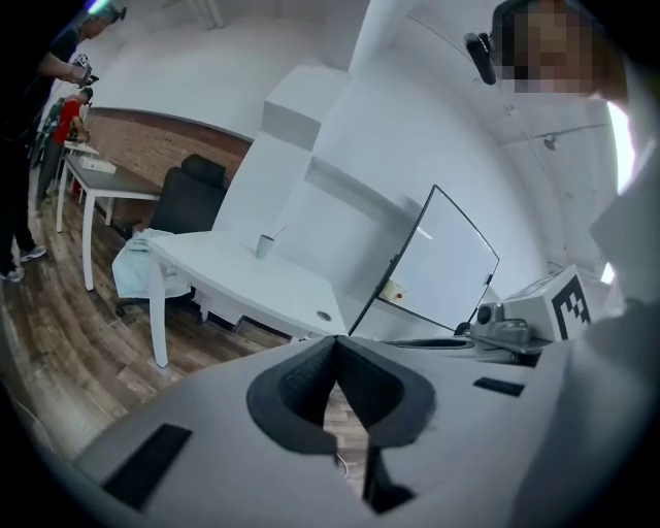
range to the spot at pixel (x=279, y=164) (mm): 895
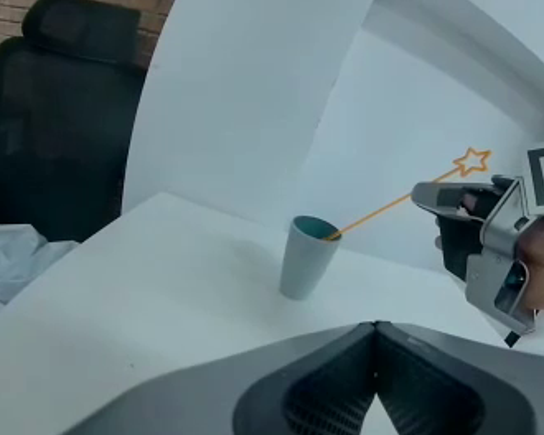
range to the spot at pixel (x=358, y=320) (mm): 374
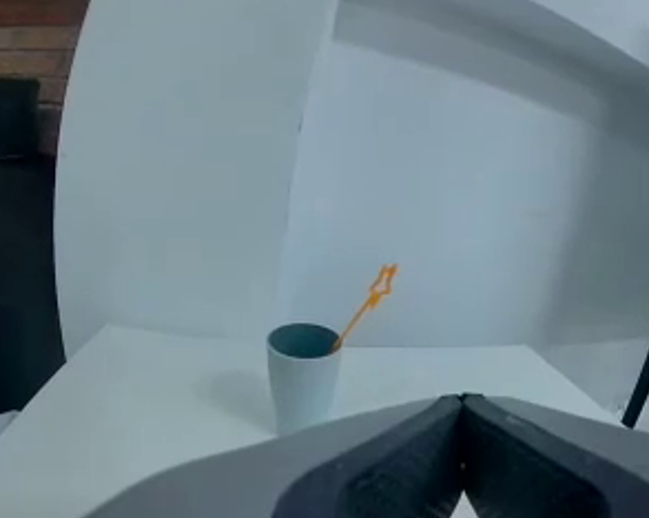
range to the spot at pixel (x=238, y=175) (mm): 525
